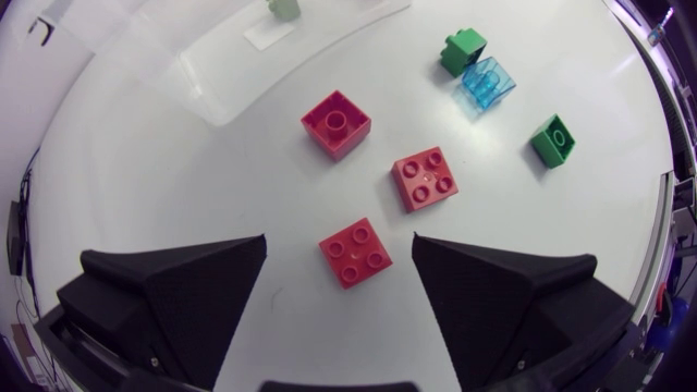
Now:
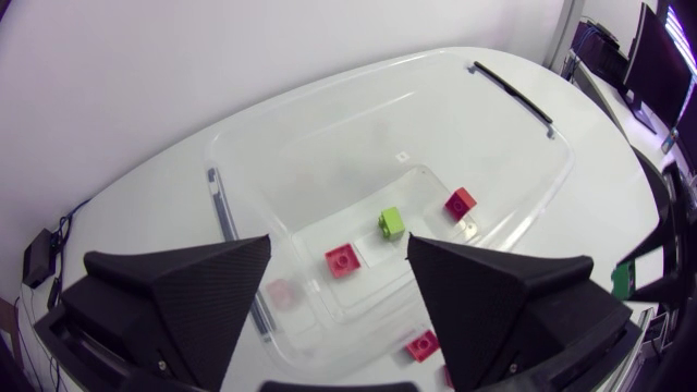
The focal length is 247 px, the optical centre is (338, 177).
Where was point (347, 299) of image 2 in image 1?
[232, 94]
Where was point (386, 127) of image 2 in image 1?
out of view
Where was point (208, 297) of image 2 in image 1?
on the gripper
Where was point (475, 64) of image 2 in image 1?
out of view
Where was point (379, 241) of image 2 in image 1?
[273, 24]
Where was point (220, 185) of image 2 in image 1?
out of view
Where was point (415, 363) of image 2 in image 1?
[338, 169]
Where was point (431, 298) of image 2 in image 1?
on the gripper
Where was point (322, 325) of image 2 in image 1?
[203, 134]
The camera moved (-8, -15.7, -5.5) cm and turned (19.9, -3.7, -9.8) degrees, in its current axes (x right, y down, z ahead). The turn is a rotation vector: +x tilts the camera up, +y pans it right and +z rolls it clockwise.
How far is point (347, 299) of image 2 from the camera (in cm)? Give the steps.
Match in image 1: (232, 94)
Lens distortion: too large to triangulate
Depth ≈ 26.2 cm
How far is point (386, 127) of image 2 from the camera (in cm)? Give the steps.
Match in image 1: out of view, so can't triangulate
Depth ≈ 26.7 cm
